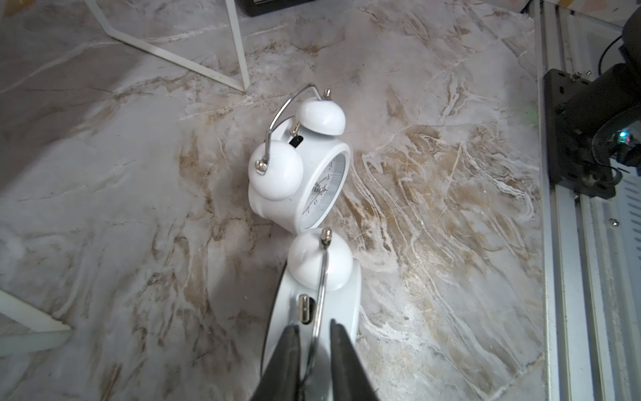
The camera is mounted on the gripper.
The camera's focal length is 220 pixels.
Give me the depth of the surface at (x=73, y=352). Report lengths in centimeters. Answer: 17 cm
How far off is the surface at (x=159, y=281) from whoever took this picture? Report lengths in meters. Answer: 0.19 m
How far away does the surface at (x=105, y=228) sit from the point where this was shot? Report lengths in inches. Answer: 8 in
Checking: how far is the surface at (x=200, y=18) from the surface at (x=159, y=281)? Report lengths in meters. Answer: 0.34 m
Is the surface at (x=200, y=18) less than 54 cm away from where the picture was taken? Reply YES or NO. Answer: YES
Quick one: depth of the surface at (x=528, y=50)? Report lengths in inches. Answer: 14 in
